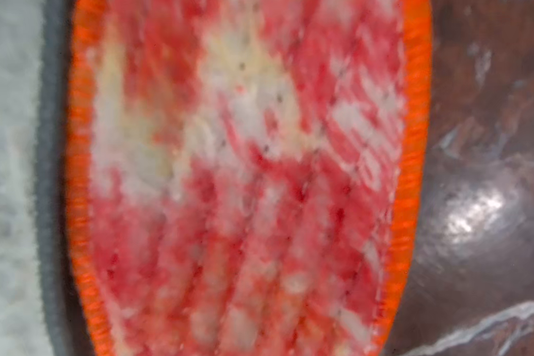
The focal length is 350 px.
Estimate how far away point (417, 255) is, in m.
0.08
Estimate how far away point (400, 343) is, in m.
0.09
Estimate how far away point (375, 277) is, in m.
0.07
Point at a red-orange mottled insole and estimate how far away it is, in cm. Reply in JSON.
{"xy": [246, 55], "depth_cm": 5.9}
